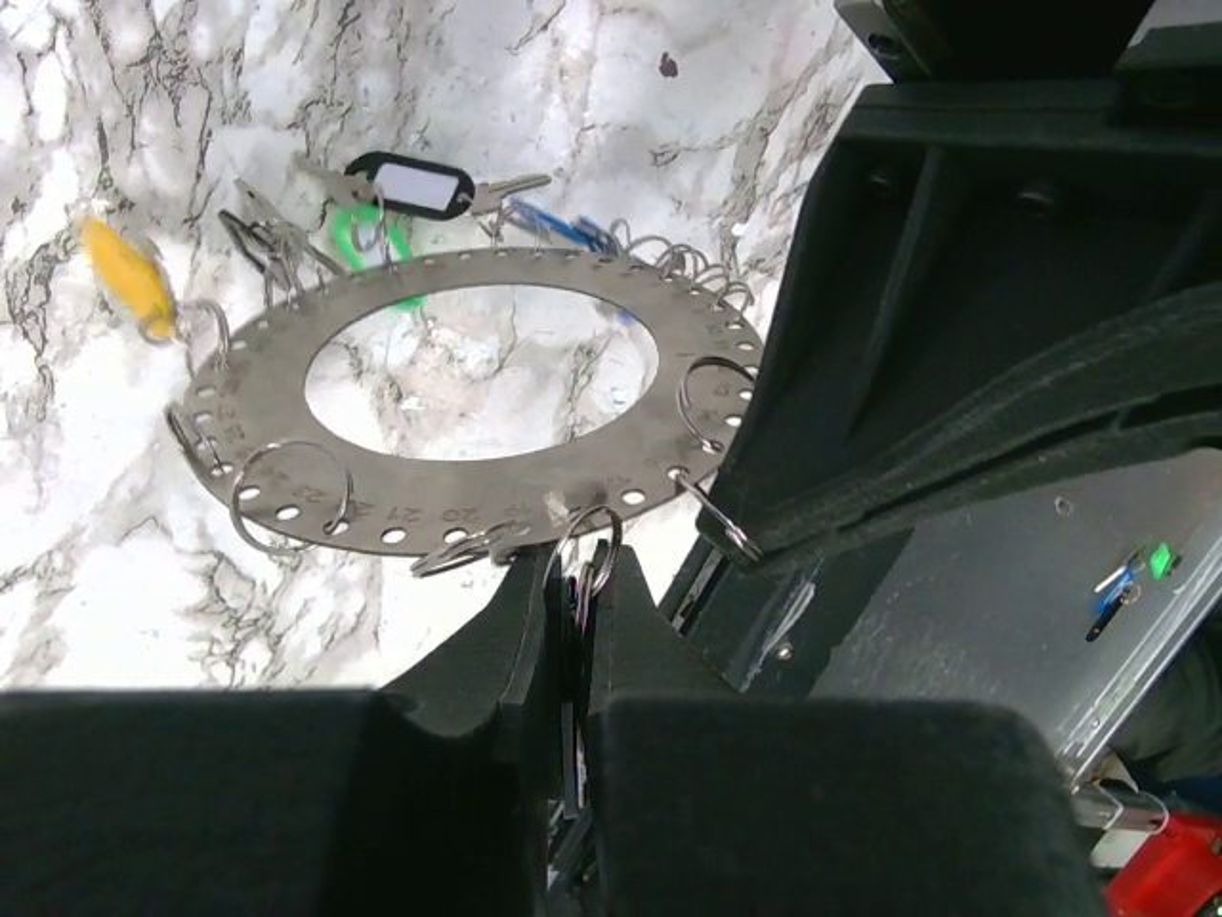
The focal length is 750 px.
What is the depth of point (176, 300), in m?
0.263
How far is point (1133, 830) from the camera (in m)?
0.816
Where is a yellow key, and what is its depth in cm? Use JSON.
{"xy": [125, 272], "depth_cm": 25.3}
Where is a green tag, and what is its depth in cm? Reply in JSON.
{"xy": [350, 220], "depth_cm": 27.4}
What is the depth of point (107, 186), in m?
0.241
